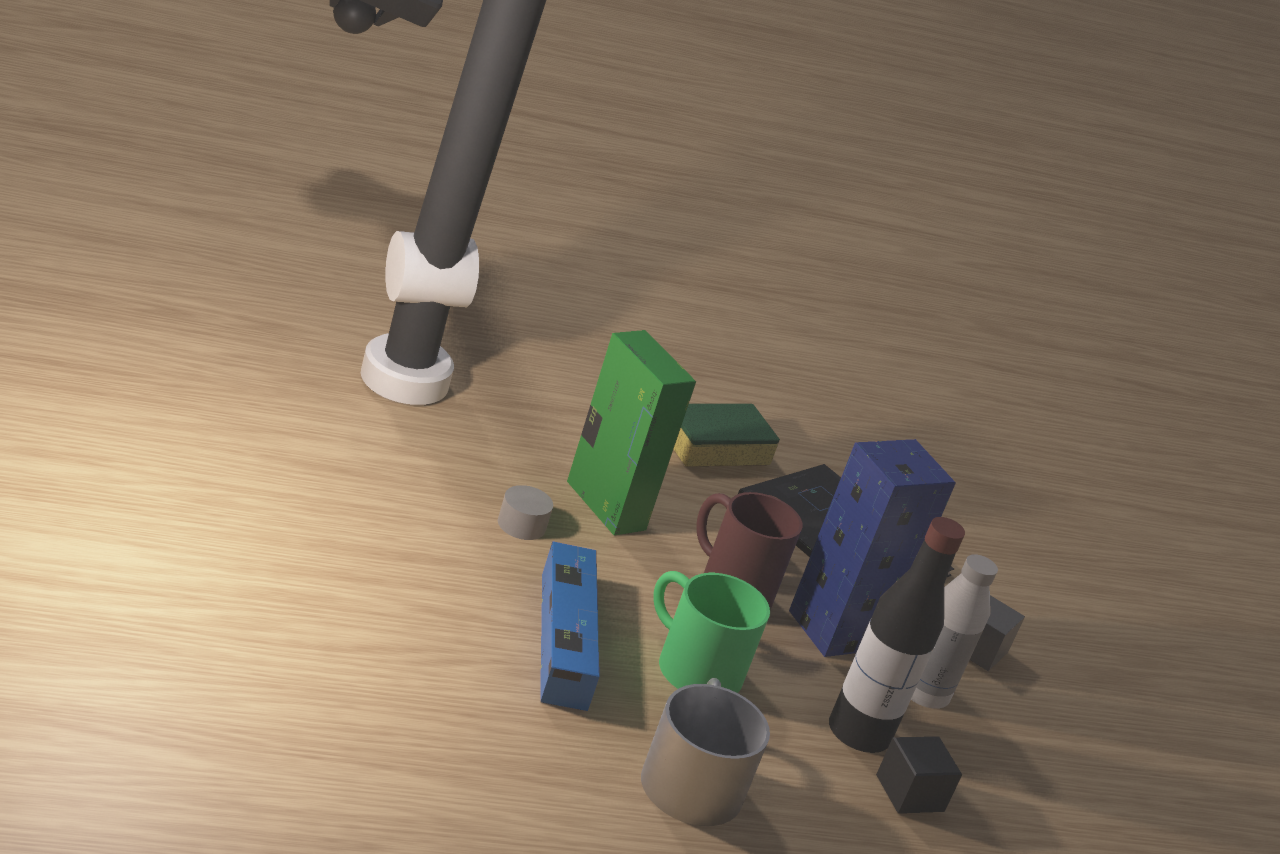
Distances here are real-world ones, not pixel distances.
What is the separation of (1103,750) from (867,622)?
0.830ft

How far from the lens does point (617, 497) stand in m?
1.92

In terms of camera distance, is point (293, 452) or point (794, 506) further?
point (794, 506)

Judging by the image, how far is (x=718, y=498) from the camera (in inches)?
74.24

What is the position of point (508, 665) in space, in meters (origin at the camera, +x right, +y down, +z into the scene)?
(-0.115, 0.209, 1.724)

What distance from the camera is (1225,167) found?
334.3cm

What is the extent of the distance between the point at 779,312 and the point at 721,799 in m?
0.95

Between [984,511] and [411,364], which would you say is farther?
[984,511]

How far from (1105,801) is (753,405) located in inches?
23.37

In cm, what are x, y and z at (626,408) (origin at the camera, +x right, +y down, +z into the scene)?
(-1.3, -1.8, 189.3)

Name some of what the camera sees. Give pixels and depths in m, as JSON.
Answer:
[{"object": "mug", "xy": [699, 772], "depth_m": 1.589}, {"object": "cylinder", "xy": [525, 512], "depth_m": 1.873}]

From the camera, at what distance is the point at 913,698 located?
183.9cm

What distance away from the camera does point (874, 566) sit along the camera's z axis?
1.81m

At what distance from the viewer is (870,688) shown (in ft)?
5.66

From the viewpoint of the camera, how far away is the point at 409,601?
1.76 metres

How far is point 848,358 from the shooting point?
238.3 centimetres

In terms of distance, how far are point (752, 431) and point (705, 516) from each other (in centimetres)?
22.1

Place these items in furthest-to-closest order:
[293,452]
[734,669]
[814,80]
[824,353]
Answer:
[814,80], [824,353], [293,452], [734,669]
